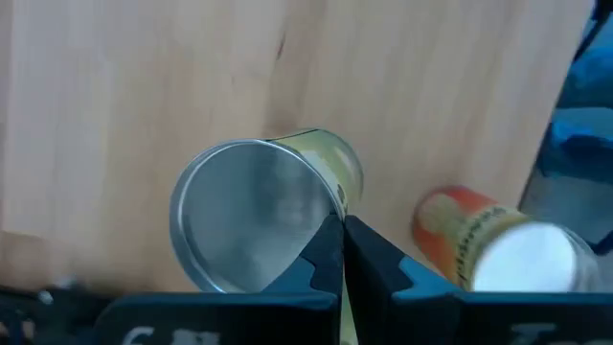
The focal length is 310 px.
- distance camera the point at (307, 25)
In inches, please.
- 10.9 in.
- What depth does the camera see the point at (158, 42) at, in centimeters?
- 27.9 cm.
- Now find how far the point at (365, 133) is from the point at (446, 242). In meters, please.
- 0.102 m.
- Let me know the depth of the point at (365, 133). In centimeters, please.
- 24.9 cm.
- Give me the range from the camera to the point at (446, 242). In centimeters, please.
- 19.8 cm.
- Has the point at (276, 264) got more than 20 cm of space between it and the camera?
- No.
